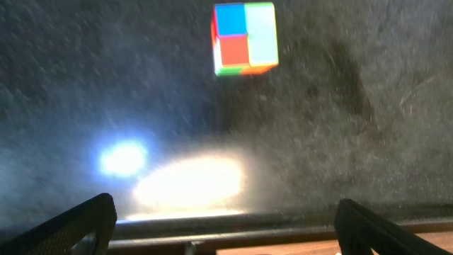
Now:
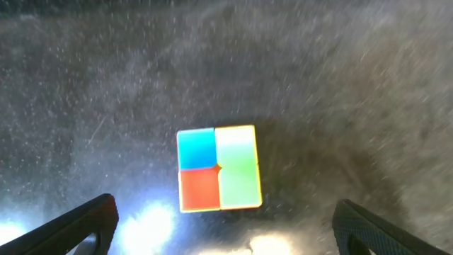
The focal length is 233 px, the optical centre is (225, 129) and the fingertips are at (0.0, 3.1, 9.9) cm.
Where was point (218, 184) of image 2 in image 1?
[247, 47]
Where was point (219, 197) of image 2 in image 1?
[248, 57]
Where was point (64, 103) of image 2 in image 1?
out of view
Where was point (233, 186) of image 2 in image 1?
[259, 48]
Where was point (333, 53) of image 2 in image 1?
out of view
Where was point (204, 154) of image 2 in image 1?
[236, 23]
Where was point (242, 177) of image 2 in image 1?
[265, 42]
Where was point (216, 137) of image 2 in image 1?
[246, 11]
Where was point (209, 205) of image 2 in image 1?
[241, 62]
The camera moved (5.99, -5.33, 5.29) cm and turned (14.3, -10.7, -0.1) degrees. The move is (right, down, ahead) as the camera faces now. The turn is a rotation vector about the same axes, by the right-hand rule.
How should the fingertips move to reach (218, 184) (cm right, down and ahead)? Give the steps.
In image 1: (247, 47)
Lens distortion: small
Corrected for the turn = (247, 47) rotated by (-14.3, 10.7, 0.1) degrees = (290, 107)
Disparity in y = 107 - 184 = -77 px
Pixels from centre = 107 - 129 = -22 px
Depth = (focal length * move down - pixels from centre * move ahead) / disparity = (233 * (-5.33) - (-22) * 5.29) / (-77) = (-1241.89 - (-116.38)) / (-77) = -1125.51 / (-77) = 14.6 cm
Right of the camera = (x - centre x) * depth / focal length = (218 - 225) * 14.6 / 233 = -0.4 cm
Down from the camera = (y - centre y) * depth / focal length = (184 - 129) * 14.6 / 233 = 3.4 cm
Offset = (right, down, depth) - fingertips = (-0.4, 3.4, 14.6) - (0.0, 3.1, 9.9) = (-0.4, 0.3, 4.7) cm
Would the fingertips close on that exact spot? no
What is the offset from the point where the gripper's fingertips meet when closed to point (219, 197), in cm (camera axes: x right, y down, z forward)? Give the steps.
In image 1: (248, 57)
Lens distortion: small
Corrected for the turn = (248, 57) rotated by (-14.3, 10.7, 0.1) degrees = (292, 116)
Disparity in y = 116 - 197 = -81 px
Pixels from centre = 116 - 129 = -13 px
Depth = (focal length * move down - pixels from centre * move ahead) / disparity = (233 * (-5.33) - (-13) * 5.29) / (-81) = (-1241.89 - (-68.77)) / (-81) = -1173.12 / (-81) = 14.5 cm
Right of the camera = (x - centre x) * depth / focal length = (219 - 225) * 14.5 / 233 = -0.4 cm
Down from the camera = (y - centre y) * depth / focal length = (197 - 129) * 14.5 / 233 = 4.2 cm
Offset = (right, down, depth) - fingertips = (-0.4, 4.2, 14.5) - (0.0, 3.1, 9.9) = (-0.4, 1.1, 4.6) cm
Would the fingertips close on that exact spot? no
